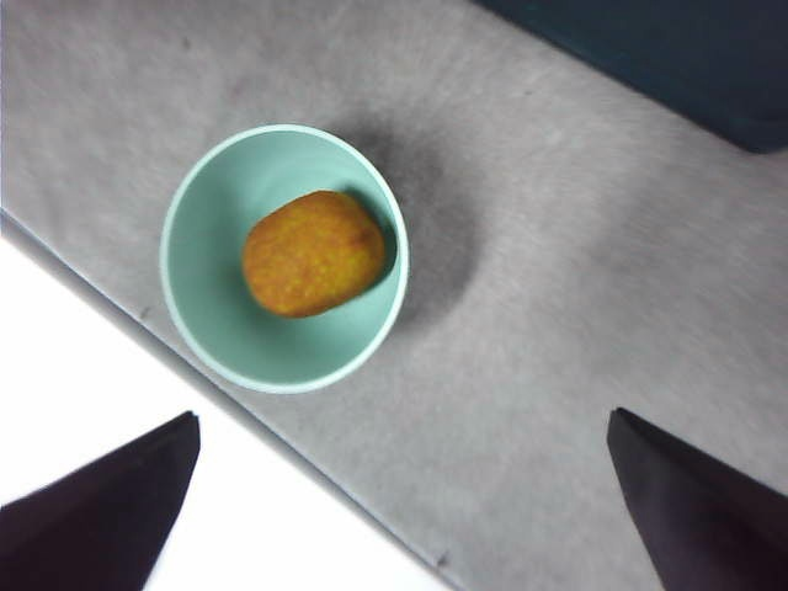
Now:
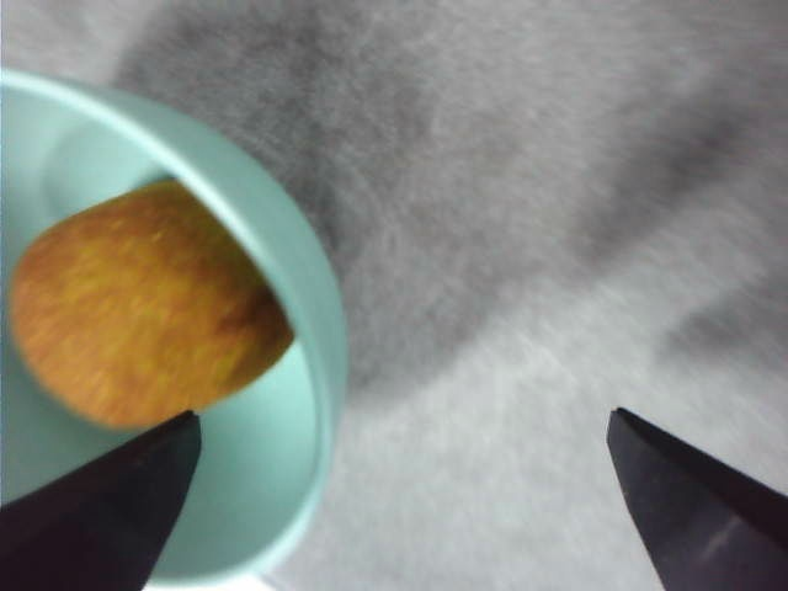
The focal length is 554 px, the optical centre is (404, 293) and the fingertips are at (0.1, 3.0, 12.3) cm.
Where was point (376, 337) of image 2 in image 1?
[419, 286]
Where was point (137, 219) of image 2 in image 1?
[319, 195]
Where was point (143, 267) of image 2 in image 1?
[320, 213]
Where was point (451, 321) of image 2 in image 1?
[460, 270]
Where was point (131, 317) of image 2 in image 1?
[312, 236]
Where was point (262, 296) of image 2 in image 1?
[369, 233]
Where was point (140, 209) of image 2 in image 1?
[318, 195]
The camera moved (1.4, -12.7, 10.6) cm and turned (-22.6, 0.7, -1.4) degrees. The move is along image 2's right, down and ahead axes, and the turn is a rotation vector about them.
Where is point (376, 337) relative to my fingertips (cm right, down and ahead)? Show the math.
Same point in image 1: (419, 286)
Lens distortion: small
Without the rotation = (419, 286) rotated by (22.6, -0.7, 1.4) degrees = (416, 55)
Parallax in y = 55 - 337 = -282 px
Pixels from centre = 55 - 293 = -238 px
Depth = (focal length · move down - pixels from centre · move ahead) / parallax = (554 · (-12.7) - (-238) · 10.6) / (-282) = (-7035.8 - (-2522.8)) / (-282) = -4513 / (-282) = 16.0 cm
Right of the camera = (x - centre x) · depth / focal length = (376 - 404) · 16.0 / 554 = -0.8 cm
Down from the camera = (y - centre y) · depth / focal length = (337 - 293) · 16.0 / 554 = 1.3 cm
Offset = (right, down, depth) - fingertips = (-0.8, 1.3, 16.0) - (0.1, 3.0, 12.3) = (-0.9, -1.7, 3.7) cm
Would the fingertips close on that exact spot? no
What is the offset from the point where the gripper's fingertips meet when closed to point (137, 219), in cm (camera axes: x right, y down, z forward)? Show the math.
Same point in image 1: (319, 195)
Lens distortion: small
Without the rotation = (319, 195) rotated by (22.6, -0.7, 1.4) degrees = (303, -65)
Parallax in y = -65 - 219 = -284 px
Pixels from centre = -65 - 293 = -358 px
Depth = (focal length · move down - pixels from centre · move ahead) / parallax = (554 · (-12.7) - (-358) · 10.6) / (-284) = (-7035.8 - (-3794.8)) / (-284) = -3241 / (-284) = 11.4 cm
Right of the camera = (x - centre x) · depth / focal length = (137 - 404) · 11.4 / 554 = -5.5 cm
Down from the camera = (y - centre y) · depth / focal length = (219 - 293) · 11.4 / 554 = -1.5 cm
Offset = (right, down, depth) - fingertips = (-5.5, -1.5, 11.4) - (0.1, 3.0, 12.3) = (-5.6, -4.5, -0.9) cm
Would the fingertips close on that exact spot? no
